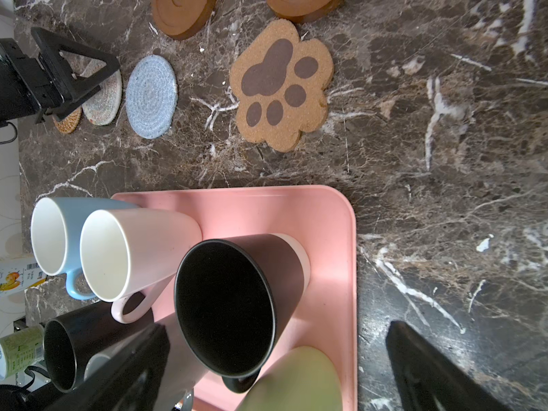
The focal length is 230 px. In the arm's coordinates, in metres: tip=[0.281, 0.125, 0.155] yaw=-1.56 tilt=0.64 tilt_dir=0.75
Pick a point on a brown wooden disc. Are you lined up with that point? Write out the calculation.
Brown wooden disc: at (181, 17)
Going straight down, the gripper lands at: (341, 258)
Offset right in the image ≈ -0.196 m
Offset up in the image ≈ 0.271 m
Image right, in the arm's axes = (cos(yaw), sin(yaw)) = (cos(-1.56), sin(-1.56)) = (0.011, -1.000)
Image up, in the arm's axes = (-sin(yaw), cos(yaw)) = (1.000, 0.011)
Move = offset right × image right + offset up × image up = -0.196 × (0.011, -1.000) + 0.271 × (1.000, 0.011) = (0.269, 0.199) m
Target = tip + move = (0.281, 0.125) + (0.269, 0.199) = (0.550, 0.324) m
Distance to move = √(0.269² + 0.199²) = 0.335 m
Lined up (within 0.02 m)? 0.335 ≥ 0.02, so no
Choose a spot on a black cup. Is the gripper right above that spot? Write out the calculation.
Black cup: at (238, 287)
Going straight down, the gripper lands at: (341, 258)
Offset right in the image ≈ -0.095 m
Offset up in the image ≈ -0.029 m
Image right, in the arm's axes = (cos(yaw), sin(yaw)) = (cos(-1.56), sin(-1.56)) = (0.011, -1.000)
Image up, in the arm's axes = (-sin(yaw), cos(yaw)) = (1.000, 0.011)
Move = offset right × image right + offset up × image up = -0.095 × (0.011, -1.000) + (-0.029) × (1.000, 0.011) = (-0.030, 0.095) m
Target = tip + move = (0.281, 0.125) + (-0.030, 0.095) = (0.251, 0.220) m
Distance to move = √((-0.030)² + 0.095²) = 0.100 m
Lined up (within 0.02 m)? 0.100 ≥ 0.02, so no
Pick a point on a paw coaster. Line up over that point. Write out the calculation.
Paw coaster: at (281, 73)
Going straight down, the gripper lands at: (341, 258)
Offset right in the image ≈ -0.059 m
Offset up in the image ≈ 0.176 m
Image right, in the arm's axes = (cos(yaw), sin(yaw)) = (cos(-1.56), sin(-1.56)) = (0.011, -1.000)
Image up, in the arm's axes = (-sin(yaw), cos(yaw)) = (1.000, 0.011)
Move = offset right × image right + offset up × image up = -0.059 × (0.011, -1.000) + 0.176 × (1.000, 0.011) = (0.175, 0.061) m
Target = tip + move = (0.281, 0.125) + (0.175, 0.061) = (0.456, 0.186) m
Distance to move = √(0.175² + 0.061²) = 0.185 m
Lined up before the move (within 0.02 m)? 0.185 ≥ 0.02, so no
